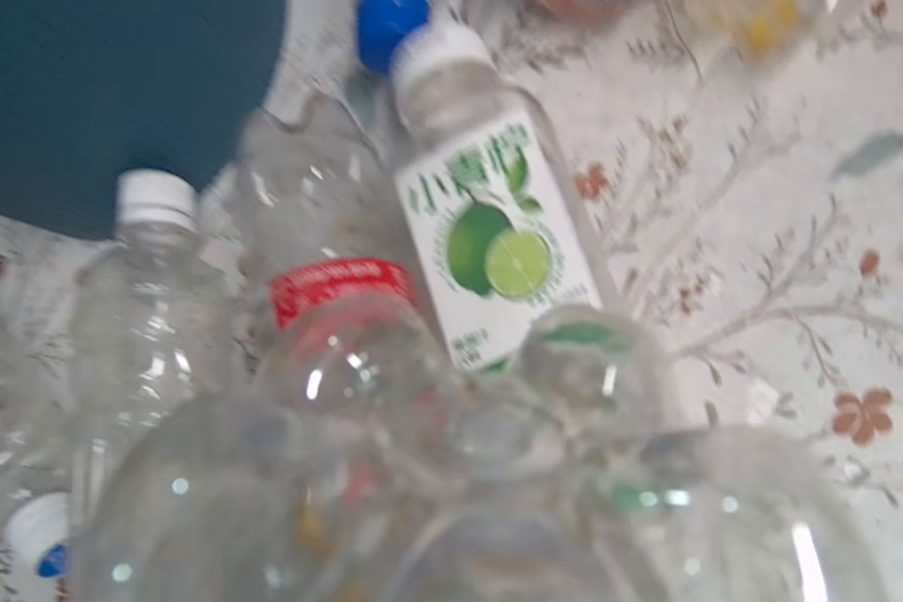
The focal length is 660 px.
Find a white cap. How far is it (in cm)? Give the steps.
Location: (151, 193)
Endpoints: (117, 196), (195, 201)
Span in pixels = √((195 − 117)² + (201 − 196)²) = 78 px
Real span ≈ 3.2 cm
Distance = focal length × real span ÷ span in pixels = 660 × 3.2 ÷ 78 = 27.1 cm
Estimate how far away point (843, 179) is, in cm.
22.8
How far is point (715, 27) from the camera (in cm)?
24.7
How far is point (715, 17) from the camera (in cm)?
23.8
